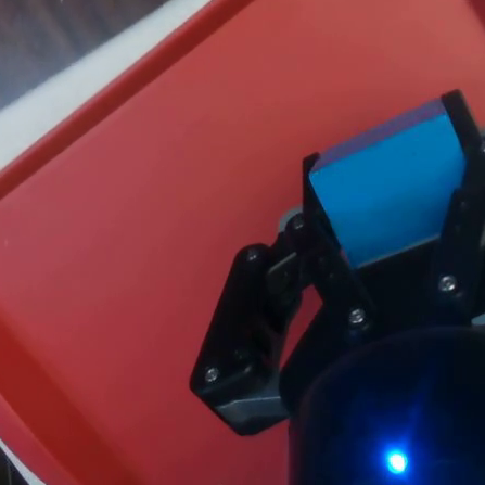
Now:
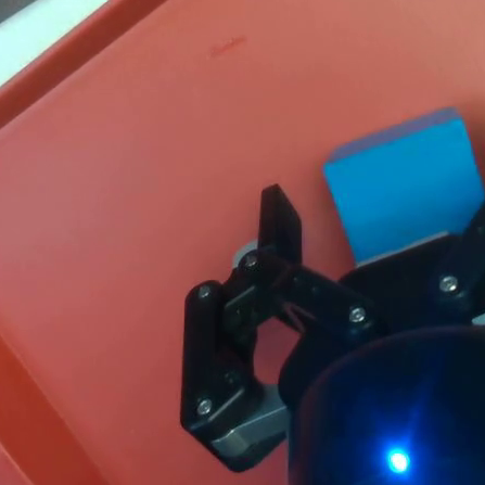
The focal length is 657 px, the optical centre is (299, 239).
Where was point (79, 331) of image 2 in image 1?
[87, 341]
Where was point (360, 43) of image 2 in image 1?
[293, 120]
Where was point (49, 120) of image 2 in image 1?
[53, 180]
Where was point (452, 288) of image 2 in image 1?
moved
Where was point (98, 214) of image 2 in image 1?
[95, 251]
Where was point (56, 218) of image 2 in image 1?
[63, 255]
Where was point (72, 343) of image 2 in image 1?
[81, 350]
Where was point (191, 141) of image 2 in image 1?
[165, 195]
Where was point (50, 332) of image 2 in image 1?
[64, 342]
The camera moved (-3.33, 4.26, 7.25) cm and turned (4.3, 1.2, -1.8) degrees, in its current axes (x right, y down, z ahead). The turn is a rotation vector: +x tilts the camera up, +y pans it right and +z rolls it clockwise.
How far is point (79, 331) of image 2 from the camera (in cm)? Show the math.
Match in image 1: (87, 341)
Lens distortion: small
Corrected for the turn = (87, 341) rotated by (-4.3, -1.2, 1.8) degrees = (65, 386)
Disparity in y = 386 - 331 = 55 px
Pixels from centre = 386 - 239 = 147 px
Depth = (focal length * move down - pixels from centre * move ahead) / disparity = (657 * 4.26 - 147 * 7.25) / 55 = (2798.82 - 1065.75) / 55 = 1733.07 / 55 = 31.5 cm
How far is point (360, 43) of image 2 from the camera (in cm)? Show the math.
Match in image 1: (293, 120)
Lens distortion: small
Corrected for the turn = (293, 120) rotated by (-4.3, -1.2, 1.8) degrees = (282, 170)
Disparity in y = 170 - 43 = 127 px
Pixels from centre = 170 - 239 = -69 px
Depth = (focal length * move down - pixels from centre * move ahead) / disparity = (657 * 4.26 - (-69) * 7.25) / 127 = (2798.82 - (-500.25)) / 127 = 3299.07 / 127 = 26.0 cm
